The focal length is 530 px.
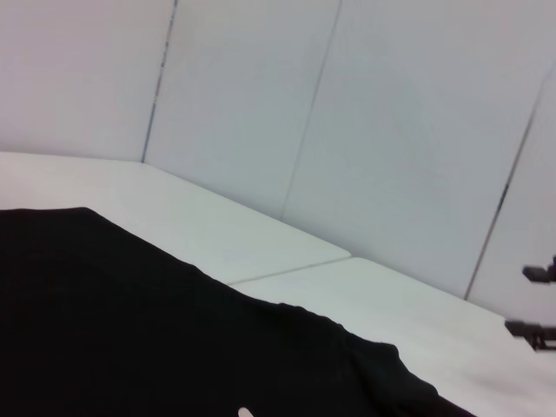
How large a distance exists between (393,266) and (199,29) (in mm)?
626

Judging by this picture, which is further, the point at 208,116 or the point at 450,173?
the point at 208,116

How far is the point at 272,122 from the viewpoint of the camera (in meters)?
1.037

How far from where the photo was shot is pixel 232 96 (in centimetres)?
108.0

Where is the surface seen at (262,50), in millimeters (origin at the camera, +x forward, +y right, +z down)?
(1041, -18, -316)

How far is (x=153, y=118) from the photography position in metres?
1.177

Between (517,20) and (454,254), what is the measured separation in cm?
37.6

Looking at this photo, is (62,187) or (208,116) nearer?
(62,187)

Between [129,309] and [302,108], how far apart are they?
24.13 inches

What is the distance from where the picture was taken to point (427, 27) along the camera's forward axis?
883mm

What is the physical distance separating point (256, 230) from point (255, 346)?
0.430m

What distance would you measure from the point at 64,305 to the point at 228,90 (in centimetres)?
70.0

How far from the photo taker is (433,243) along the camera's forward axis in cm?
89.2

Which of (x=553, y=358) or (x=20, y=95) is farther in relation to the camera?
(x=20, y=95)

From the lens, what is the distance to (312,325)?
55.0 centimetres

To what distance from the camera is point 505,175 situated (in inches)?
32.82

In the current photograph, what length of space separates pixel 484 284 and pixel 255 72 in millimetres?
576

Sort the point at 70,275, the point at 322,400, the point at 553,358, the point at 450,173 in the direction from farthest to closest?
the point at 450,173, the point at 553,358, the point at 70,275, the point at 322,400

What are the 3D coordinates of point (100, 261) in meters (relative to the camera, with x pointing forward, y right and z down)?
(0.591, -0.191, 0.055)

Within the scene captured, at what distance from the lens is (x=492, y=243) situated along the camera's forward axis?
0.848 meters

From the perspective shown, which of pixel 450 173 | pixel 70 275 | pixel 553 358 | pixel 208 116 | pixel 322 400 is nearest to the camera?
pixel 322 400

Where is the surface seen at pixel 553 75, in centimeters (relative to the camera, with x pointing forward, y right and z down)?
(79.6, 41.9, -20.4)

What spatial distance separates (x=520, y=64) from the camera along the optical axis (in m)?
0.817
